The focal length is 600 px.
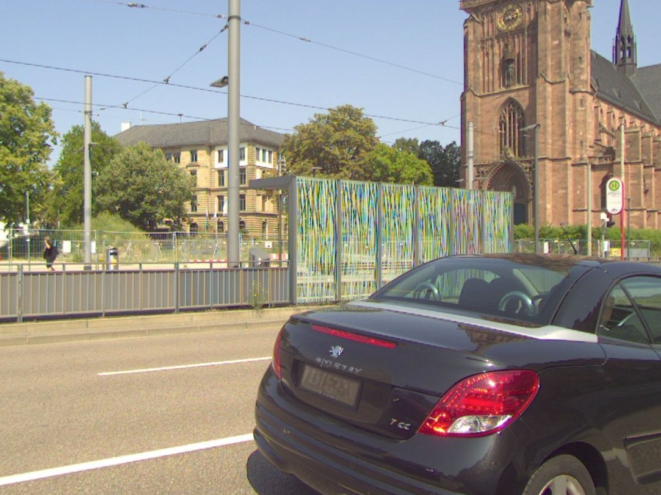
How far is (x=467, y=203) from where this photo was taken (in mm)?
16439

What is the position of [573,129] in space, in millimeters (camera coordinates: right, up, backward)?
(30841, 14693, -82868)

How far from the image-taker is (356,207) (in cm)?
1367

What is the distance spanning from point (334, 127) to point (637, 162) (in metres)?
40.9

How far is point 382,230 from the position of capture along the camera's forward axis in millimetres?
14425

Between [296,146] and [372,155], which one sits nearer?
[372,155]

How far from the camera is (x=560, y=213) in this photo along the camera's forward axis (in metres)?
77.1

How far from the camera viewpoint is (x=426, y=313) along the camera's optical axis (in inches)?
127

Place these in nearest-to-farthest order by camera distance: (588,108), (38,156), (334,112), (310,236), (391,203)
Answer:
(310,236) → (391,203) → (38,156) → (334,112) → (588,108)

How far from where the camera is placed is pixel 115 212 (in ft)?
244

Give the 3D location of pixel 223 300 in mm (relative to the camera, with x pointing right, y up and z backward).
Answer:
(-2111, -1026, -11782)

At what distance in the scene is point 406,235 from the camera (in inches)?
586

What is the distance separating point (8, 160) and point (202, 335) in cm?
5396

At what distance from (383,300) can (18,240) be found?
75.6 metres

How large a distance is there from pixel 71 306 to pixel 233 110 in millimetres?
4911

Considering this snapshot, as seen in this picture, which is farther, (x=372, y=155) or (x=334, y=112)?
(x=334, y=112)

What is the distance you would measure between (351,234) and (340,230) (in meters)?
0.34

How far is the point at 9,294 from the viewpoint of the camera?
364 inches

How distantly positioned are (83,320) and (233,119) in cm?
480

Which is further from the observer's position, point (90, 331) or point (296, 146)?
point (296, 146)

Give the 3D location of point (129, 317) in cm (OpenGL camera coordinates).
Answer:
(-359, -121, -1041)

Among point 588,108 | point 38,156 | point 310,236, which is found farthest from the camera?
point 588,108

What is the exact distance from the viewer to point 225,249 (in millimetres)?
11952
